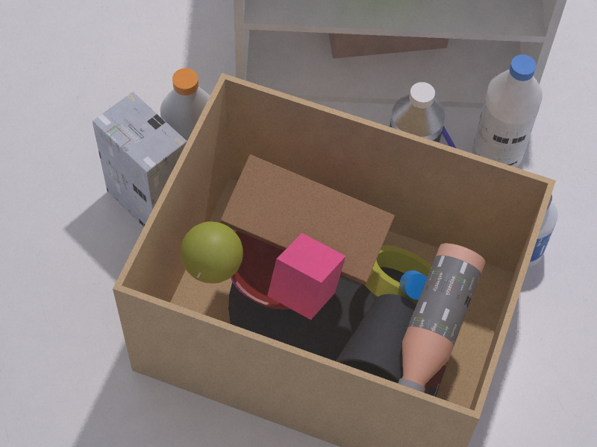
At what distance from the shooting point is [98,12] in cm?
176.0

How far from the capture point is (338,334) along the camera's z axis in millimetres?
1514

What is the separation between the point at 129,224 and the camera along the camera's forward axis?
5.221 feet

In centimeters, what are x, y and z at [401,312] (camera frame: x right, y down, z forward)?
(11.7, 10.2, 141.8)

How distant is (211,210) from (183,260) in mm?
242

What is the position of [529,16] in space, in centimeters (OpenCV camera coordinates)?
(29.2, -26.2, 157.1)

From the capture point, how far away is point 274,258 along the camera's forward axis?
1.447 m

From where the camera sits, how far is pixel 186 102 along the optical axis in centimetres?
146.4

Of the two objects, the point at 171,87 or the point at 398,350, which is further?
the point at 171,87

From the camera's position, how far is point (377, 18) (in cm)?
156.2

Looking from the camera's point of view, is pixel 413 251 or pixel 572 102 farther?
pixel 572 102

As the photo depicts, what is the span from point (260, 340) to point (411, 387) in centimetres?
18.4

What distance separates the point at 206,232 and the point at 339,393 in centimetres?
22.5

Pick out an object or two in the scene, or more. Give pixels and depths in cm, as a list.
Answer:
- bottle [439, 314]: 135.6 cm
- cylinder [413, 284]: 141.7 cm

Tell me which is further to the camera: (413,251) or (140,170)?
(413,251)

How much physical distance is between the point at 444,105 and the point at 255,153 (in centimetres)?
29.7

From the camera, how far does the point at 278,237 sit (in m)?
1.378

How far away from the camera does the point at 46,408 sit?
1466mm
